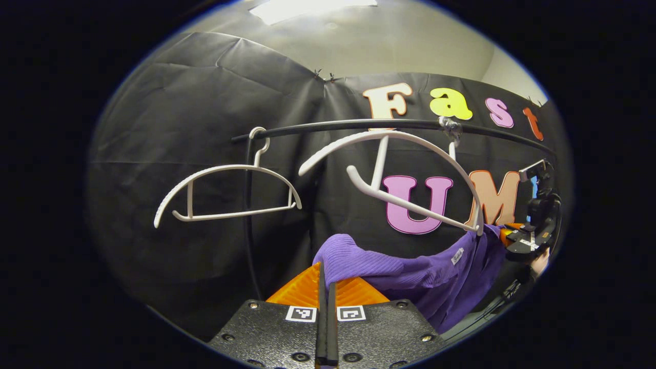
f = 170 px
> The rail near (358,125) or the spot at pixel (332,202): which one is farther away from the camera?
spot at pixel (332,202)
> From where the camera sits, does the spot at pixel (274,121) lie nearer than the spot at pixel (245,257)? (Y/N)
N
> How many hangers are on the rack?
Two hangers
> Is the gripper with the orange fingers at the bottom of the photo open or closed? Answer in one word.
Closed
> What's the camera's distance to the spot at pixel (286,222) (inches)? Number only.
27.2
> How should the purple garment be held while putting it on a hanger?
Gently, without stretching the fabric
